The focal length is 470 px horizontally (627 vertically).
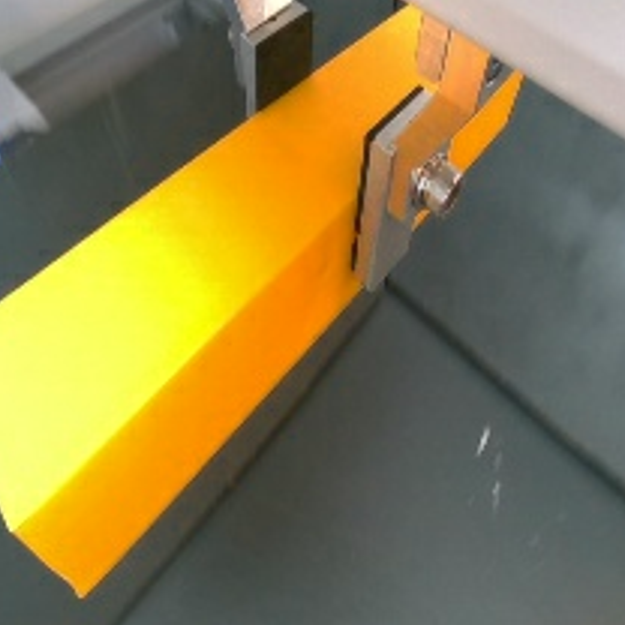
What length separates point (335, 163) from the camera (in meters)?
0.138

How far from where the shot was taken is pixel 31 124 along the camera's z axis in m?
0.508

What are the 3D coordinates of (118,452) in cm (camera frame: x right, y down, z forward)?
(-4.1, 2.2, 9.8)

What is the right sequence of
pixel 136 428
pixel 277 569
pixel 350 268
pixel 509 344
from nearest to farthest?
1. pixel 136 428
2. pixel 350 268
3. pixel 277 569
4. pixel 509 344

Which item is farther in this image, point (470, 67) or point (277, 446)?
point (277, 446)

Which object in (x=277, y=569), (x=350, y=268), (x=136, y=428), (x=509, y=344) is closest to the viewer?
(x=136, y=428)

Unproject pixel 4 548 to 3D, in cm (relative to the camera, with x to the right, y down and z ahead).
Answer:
(-16.2, 9.3, 24.1)

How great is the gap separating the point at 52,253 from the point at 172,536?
0.151m

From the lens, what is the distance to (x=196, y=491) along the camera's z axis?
12.18 inches

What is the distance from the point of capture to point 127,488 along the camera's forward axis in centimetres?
10.7

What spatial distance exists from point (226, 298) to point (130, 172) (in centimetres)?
20.8

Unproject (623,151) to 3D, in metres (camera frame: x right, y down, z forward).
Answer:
(0.214, -0.083, 0.328)

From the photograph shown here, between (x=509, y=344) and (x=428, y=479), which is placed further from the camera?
(x=509, y=344)

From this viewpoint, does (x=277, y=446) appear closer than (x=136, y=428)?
No

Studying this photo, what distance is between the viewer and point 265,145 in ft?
0.459

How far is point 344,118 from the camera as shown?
0.149 m

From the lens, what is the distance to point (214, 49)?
31.7cm

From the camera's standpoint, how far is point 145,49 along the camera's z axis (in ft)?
2.354

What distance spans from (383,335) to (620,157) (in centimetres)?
19.3

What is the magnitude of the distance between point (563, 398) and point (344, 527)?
17.7 cm

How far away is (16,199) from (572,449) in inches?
15.19

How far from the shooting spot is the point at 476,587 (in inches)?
12.08

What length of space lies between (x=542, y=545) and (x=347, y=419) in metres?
0.145
